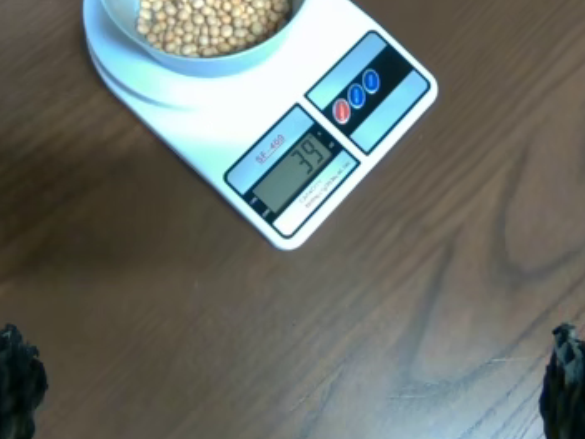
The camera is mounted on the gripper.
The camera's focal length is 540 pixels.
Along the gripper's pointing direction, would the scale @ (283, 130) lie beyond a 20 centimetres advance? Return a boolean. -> True
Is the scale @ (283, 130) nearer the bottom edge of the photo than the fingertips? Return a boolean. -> False.
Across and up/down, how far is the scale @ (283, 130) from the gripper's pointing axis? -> Left: 0.8 centimetres, then down: 4.9 centimetres.
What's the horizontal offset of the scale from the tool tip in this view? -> Left: 0.8 centimetres.
